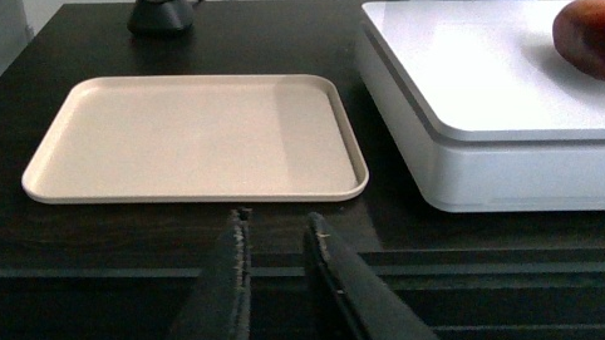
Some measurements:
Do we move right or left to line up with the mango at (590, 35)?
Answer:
right
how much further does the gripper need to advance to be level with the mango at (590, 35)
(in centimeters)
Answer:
30.1 cm
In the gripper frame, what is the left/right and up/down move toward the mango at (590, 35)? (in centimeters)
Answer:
right 28.0 cm, then down 7.7 cm
